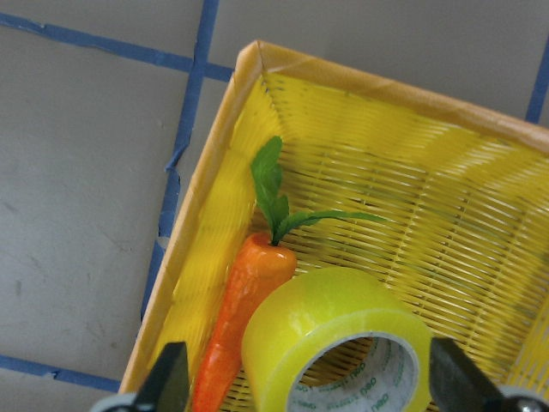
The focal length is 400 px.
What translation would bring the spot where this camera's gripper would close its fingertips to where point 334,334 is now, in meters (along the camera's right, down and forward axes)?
(0.017, 0.007, 0.042)

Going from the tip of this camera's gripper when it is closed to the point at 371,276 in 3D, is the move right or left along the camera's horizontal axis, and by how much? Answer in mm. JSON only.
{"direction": "right", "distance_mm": 47}

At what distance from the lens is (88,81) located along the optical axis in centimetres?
26.7

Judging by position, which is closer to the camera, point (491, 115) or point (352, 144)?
point (491, 115)

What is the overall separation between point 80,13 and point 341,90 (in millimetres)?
189

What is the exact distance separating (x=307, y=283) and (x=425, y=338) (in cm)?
7.1

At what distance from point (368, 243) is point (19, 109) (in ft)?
0.839

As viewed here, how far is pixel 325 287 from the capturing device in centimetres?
22.6

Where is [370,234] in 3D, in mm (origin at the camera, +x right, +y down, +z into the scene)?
(62, 22, 274)

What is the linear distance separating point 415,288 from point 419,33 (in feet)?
0.570

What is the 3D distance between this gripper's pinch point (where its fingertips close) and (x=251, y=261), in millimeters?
85

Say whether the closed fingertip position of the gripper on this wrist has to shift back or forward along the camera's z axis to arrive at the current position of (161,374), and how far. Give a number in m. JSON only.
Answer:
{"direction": "back", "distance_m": 0.039}

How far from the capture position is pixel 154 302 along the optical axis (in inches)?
8.25

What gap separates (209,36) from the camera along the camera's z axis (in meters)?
0.264

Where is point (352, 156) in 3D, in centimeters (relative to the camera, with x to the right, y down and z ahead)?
(4.8, -3.1, 26.3)

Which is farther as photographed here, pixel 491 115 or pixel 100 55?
pixel 100 55

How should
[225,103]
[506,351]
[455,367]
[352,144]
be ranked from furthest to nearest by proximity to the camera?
[506,351]
[352,144]
[225,103]
[455,367]

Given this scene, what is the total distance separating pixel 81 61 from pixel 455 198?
269 mm

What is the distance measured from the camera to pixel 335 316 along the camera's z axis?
204mm

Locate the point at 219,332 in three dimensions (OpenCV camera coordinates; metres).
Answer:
(-0.038, 0.081, 0.248)

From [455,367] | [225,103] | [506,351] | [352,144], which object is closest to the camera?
[455,367]

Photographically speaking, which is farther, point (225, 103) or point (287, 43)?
point (287, 43)

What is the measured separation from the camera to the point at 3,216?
27.6 cm

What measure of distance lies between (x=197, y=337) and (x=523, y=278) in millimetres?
229

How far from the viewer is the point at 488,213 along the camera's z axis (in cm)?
27.1

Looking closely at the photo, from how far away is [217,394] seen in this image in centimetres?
25.5

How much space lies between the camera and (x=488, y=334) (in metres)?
0.282
